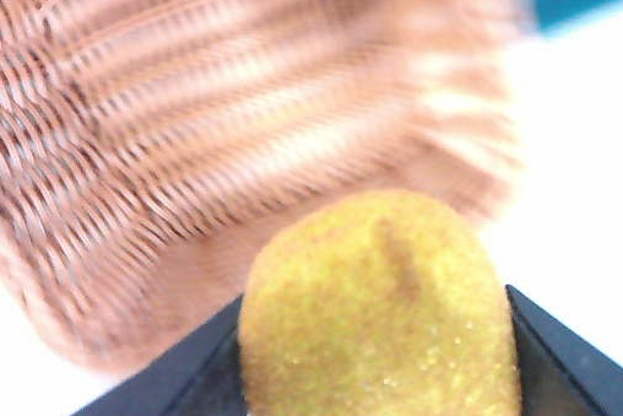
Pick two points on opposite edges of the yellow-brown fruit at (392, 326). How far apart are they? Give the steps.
True size: about 4.9 cm
Edges: (238, 326), (512, 326)
Size in pixels = 512 - 238 = 274 px
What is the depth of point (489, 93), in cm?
20.1
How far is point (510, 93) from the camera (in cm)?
20.4
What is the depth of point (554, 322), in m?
0.102
